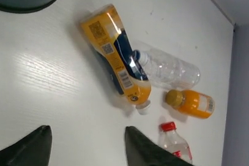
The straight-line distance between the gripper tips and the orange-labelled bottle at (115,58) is 276 millimetres.
